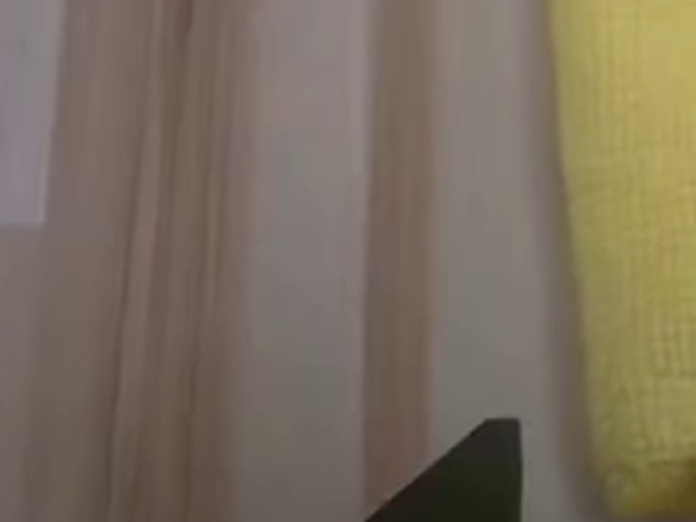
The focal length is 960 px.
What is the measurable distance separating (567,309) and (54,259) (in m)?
0.07

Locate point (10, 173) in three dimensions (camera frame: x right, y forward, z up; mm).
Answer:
(-45, 143, 12)

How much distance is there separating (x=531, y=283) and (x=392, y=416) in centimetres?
2.5

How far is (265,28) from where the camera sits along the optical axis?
14.2 centimetres

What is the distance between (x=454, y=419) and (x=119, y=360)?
45 mm

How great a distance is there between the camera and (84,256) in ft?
0.45

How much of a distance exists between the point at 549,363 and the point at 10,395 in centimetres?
7.0

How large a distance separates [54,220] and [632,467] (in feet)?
0.28

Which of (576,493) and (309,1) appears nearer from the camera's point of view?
(576,493)

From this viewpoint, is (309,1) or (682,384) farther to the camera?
(309,1)

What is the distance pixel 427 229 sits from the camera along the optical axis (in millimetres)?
130

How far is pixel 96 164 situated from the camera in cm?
14.1

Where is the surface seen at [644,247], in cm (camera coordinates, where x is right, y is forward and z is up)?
(3.9, 12.3, 0.2)

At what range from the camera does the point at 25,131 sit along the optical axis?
0.473ft

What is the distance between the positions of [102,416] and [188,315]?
1.7 cm

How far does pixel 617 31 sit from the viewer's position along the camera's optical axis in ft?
0.43

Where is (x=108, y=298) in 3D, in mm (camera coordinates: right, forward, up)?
(-31, 136, -5)

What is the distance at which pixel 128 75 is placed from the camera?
144 mm

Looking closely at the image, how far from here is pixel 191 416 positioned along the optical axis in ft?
0.42

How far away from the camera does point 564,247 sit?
126mm
